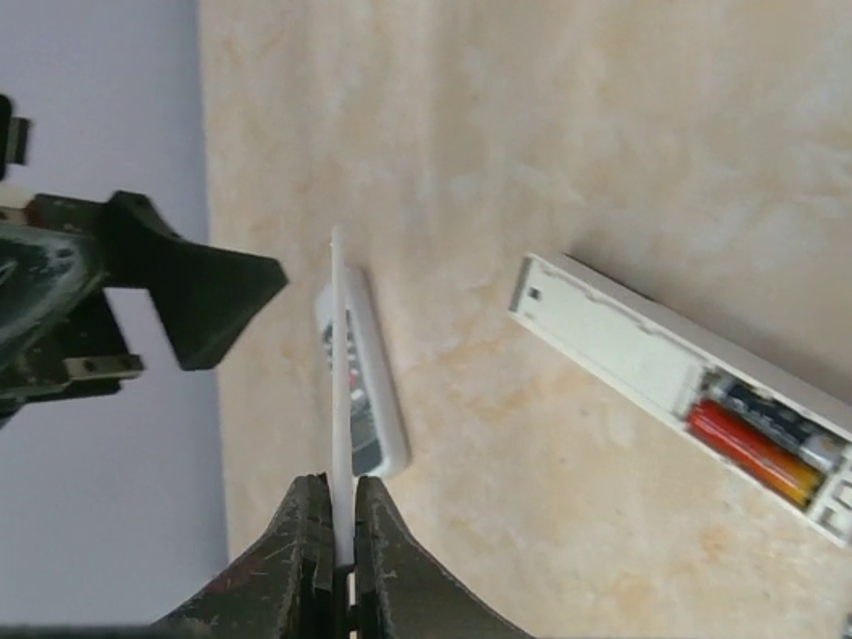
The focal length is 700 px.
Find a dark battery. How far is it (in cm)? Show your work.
Position in the image: (768, 415)
Edges: (715, 382), (840, 462)
Span in pixels = sqrt((840 - 715)^2 + (462 - 382)^2) = 148 px
Real span ≈ 4.1 cm
Distance = focal length * real span / span in pixels = 700 * 4.1 / 148 = 19.4 cm
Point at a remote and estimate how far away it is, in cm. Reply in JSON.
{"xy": [375, 415], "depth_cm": 42.2}
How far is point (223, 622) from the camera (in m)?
0.073
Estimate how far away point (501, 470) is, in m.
0.347
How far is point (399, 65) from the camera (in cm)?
39.7
